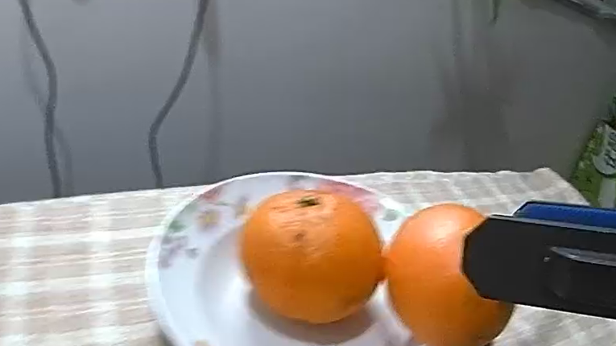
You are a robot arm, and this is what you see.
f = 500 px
1. How wide is the large orange at (312, 249) where the fingers would close on it in centimeters? Digits only.
6.6
